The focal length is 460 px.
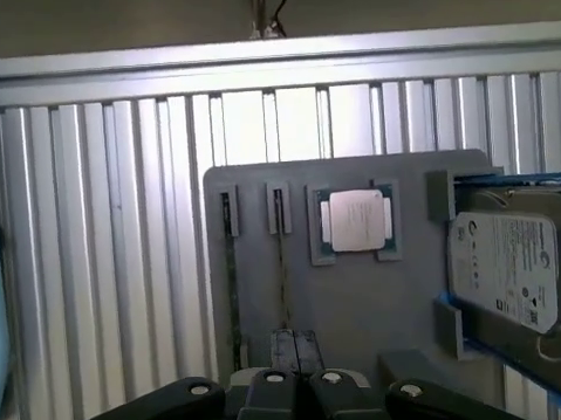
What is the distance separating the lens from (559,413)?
0.362 m

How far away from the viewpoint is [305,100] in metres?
0.342

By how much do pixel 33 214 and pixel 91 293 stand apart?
0.240ft

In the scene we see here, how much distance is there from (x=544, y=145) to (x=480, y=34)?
9.7cm

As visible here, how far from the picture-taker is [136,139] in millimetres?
338

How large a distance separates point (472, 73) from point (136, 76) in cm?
25.2

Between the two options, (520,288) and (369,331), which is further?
(369,331)

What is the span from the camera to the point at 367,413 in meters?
0.092

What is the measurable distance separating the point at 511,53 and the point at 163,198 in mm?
283

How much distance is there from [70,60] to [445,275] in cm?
31.8

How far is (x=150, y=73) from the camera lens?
1.107ft

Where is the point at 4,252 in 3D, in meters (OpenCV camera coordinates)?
(-0.207, 0.032, 0.333)

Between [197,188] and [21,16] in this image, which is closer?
[197,188]

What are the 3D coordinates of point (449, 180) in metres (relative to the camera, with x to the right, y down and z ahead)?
(0.109, -0.019, 0.303)

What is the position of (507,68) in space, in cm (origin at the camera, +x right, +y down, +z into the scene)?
(17.0, -10.6, 35.0)

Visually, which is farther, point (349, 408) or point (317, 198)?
point (317, 198)

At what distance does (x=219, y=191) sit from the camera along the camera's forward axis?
30.9 centimetres

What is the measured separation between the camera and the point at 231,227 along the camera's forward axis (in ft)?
1.021

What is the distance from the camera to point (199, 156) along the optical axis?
339 millimetres

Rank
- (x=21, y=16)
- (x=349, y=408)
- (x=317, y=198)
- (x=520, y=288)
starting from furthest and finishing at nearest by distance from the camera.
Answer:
1. (x=21, y=16)
2. (x=317, y=198)
3. (x=520, y=288)
4. (x=349, y=408)

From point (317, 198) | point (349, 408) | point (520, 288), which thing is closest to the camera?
point (349, 408)

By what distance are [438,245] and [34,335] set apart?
0.307 metres

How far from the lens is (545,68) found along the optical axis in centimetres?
35.2
